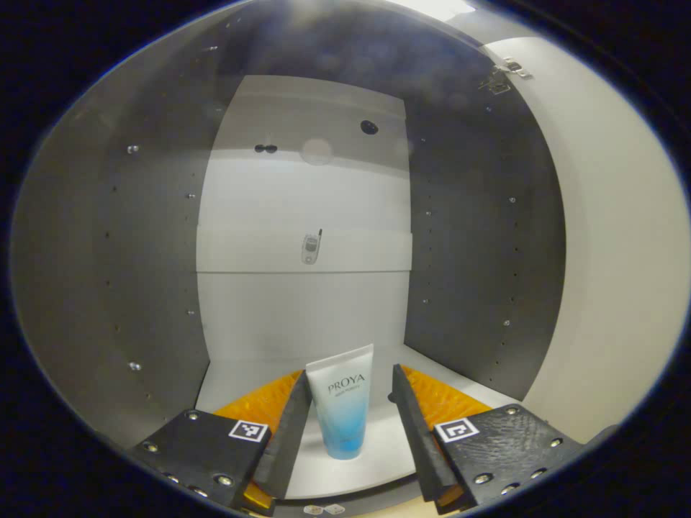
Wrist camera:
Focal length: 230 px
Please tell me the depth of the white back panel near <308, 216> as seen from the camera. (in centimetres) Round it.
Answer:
approximately 35 centimetres
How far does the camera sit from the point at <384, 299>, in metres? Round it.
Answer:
approximately 0.40 metres
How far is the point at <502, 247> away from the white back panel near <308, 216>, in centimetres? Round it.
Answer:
approximately 28 centimetres
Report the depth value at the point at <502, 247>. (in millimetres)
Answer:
approximately 237 millimetres
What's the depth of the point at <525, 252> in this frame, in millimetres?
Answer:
approximately 204 millimetres
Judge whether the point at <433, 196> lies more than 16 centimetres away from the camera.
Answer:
yes
